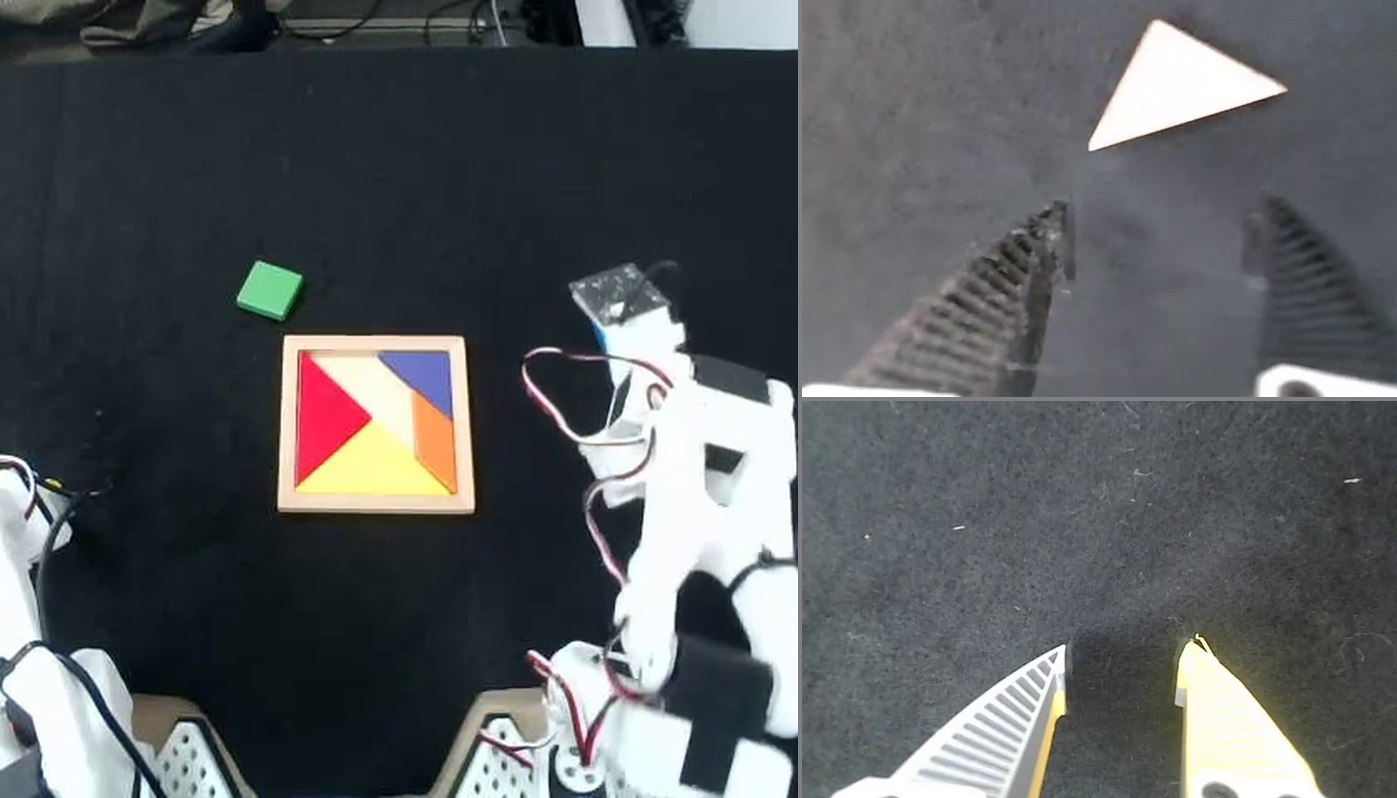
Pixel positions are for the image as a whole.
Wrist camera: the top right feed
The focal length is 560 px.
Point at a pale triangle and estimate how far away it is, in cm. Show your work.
Pixel: (1179, 93)
Edges: (1157, 20), (1188, 122)
Size in the image = sqrt((1188 - 1157)^2 + (122 - 20)^2) = 107 px
Real size: about 2.7 cm
Depth = focal length * real size / size in the image = 560 * 2.7 / 107 = 14.1 cm
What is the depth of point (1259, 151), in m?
0.15
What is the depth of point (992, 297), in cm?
9.6
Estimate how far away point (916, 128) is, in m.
0.14
